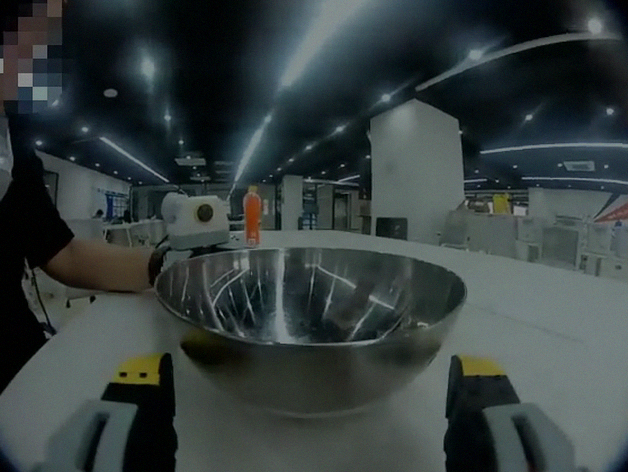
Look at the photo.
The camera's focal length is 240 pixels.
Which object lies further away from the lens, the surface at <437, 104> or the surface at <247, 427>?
The surface at <437, 104>.
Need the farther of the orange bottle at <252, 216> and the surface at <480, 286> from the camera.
The orange bottle at <252, 216>.
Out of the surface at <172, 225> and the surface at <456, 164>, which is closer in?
The surface at <172, 225>.
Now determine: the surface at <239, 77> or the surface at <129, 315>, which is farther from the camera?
The surface at <239, 77>.
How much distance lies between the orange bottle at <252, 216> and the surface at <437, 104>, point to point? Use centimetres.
369.3 centimetres.
